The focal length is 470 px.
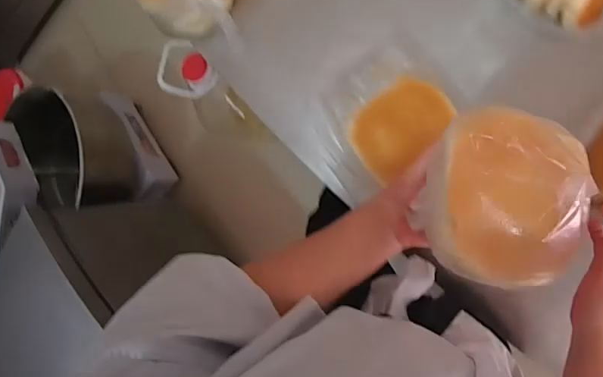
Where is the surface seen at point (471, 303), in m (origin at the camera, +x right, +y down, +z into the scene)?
(0.244, 0.177, 0.648)

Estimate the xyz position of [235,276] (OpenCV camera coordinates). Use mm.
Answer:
(-58, 74, 390)

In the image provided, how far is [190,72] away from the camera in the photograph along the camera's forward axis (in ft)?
3.30

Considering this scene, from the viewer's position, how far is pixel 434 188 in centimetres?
38.6

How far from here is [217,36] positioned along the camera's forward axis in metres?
0.66

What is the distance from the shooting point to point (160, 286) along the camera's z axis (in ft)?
1.17

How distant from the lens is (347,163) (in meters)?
0.60

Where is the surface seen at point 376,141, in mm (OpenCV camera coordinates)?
(95, -60, 580)

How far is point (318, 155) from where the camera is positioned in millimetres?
622

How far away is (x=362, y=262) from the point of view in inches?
18.00

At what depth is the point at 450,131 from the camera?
368 millimetres

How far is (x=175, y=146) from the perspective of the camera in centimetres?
147.8
